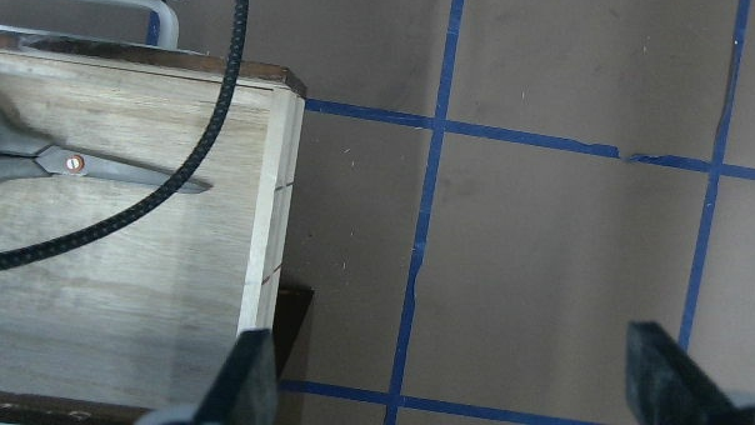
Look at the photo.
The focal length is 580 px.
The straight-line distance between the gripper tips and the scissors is 32 centimetres.
